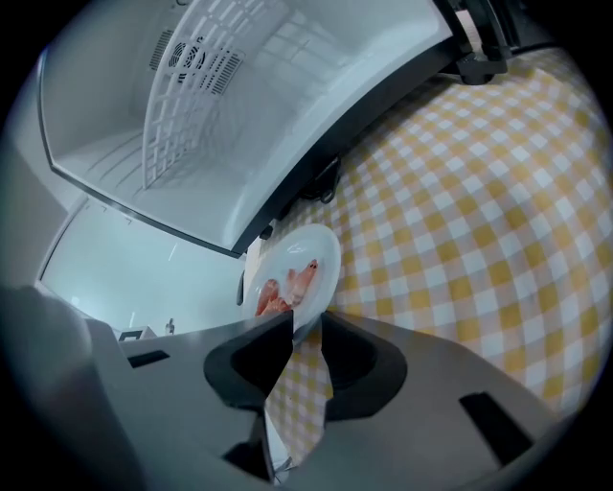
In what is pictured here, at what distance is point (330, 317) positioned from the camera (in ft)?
0.314

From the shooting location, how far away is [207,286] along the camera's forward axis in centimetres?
114.6

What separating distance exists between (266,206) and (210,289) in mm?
1385

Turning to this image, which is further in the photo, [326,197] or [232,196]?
[232,196]

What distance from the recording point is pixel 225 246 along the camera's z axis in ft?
0.731

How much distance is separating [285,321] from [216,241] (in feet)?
0.614

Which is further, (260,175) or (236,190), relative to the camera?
(236,190)

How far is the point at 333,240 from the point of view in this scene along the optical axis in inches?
4.76

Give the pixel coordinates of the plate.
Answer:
(324,252)

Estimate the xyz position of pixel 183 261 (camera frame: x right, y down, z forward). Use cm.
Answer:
(-112.8, 18.0, 107.8)

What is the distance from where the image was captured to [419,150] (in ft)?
0.278

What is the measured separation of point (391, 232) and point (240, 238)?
19.6 centimetres

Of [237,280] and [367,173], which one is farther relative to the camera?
[237,280]

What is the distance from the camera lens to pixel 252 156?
0.965ft

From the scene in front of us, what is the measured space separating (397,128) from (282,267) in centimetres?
19.2

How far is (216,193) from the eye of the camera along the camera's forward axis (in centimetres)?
24.9

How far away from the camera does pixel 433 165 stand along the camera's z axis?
74 millimetres

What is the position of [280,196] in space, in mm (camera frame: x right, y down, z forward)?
(-30, -50, 153)
